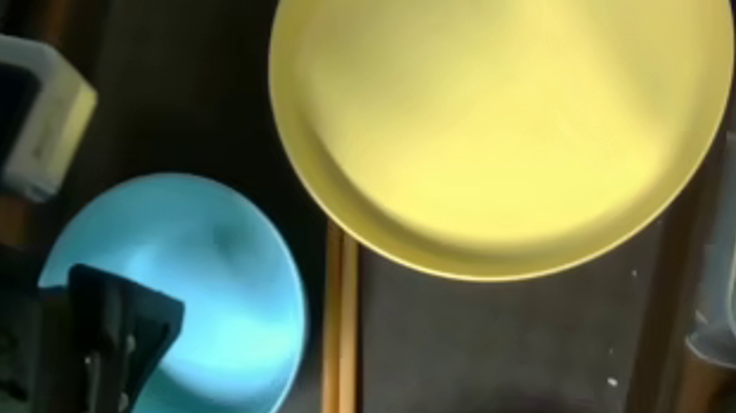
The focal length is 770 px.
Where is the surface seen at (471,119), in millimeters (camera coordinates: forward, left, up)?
(339, -44, 37)

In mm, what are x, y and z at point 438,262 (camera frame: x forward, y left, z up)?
(323, -29, -24)

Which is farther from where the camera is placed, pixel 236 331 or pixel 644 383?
pixel 236 331

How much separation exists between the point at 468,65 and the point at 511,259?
87 mm

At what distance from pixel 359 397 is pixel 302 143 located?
0.11 m

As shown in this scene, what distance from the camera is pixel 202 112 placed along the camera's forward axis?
37.0 centimetres

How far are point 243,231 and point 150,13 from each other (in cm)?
12.5

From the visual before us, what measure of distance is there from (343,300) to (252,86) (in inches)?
4.29

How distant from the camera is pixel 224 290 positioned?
13.78 inches

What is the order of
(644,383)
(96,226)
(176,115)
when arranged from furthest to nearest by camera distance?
(176,115)
(96,226)
(644,383)

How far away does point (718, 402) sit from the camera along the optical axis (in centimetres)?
30.4

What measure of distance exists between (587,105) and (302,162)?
12.2 cm

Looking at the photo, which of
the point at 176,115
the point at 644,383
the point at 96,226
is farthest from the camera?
the point at 176,115

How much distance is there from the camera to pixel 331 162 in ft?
1.13

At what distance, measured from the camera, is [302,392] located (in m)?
0.34

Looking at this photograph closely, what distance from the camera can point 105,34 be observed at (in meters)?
0.39

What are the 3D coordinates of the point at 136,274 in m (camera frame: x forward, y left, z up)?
(0.354, 0.107, -0.032)

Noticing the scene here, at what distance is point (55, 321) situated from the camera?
21.3cm

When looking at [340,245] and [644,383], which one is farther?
[340,245]

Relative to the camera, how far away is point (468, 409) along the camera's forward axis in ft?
1.06

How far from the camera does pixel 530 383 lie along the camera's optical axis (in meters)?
0.32

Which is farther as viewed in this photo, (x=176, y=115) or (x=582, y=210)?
(x=176, y=115)

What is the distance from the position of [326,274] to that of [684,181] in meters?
0.15
